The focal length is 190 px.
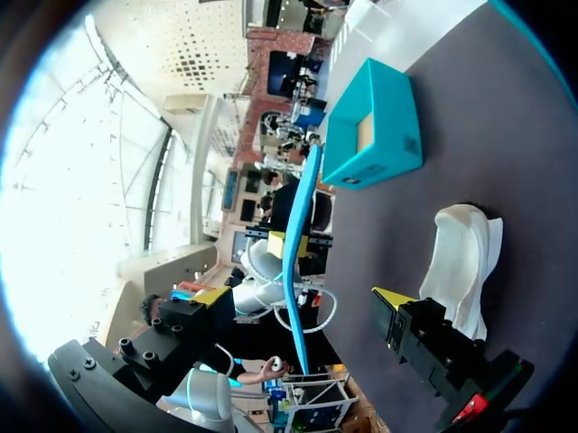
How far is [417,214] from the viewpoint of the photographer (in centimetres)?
36.9

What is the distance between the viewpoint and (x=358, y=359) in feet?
1.529

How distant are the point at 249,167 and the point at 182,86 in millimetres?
4469

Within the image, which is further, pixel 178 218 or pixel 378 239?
pixel 178 218

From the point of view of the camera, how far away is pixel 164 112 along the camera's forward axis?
516.7 centimetres

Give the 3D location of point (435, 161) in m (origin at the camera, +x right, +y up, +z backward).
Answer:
(0.282, 0.129, -0.316)

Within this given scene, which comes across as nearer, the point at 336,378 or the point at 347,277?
the point at 347,277

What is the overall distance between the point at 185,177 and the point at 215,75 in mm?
4038

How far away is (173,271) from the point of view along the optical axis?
5493mm

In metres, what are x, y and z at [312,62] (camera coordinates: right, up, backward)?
(0.325, 5.008, -4.422)

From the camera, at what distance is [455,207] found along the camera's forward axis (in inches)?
7.24

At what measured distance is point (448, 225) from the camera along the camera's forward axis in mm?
186

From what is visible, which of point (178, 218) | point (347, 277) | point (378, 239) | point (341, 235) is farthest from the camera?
point (178, 218)

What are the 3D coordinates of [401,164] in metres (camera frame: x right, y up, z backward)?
(0.228, 0.132, -0.384)

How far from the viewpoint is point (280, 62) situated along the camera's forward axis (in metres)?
4.450

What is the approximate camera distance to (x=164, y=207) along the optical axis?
6188 millimetres

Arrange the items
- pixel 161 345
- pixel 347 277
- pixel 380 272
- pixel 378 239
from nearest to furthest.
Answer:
pixel 161 345, pixel 380 272, pixel 378 239, pixel 347 277

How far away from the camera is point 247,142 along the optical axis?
20.142ft

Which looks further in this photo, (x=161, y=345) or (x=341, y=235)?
(x=341, y=235)

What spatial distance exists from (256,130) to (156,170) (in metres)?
4.374

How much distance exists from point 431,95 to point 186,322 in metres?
0.552

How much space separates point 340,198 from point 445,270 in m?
0.683

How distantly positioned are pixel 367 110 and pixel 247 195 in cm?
646.5
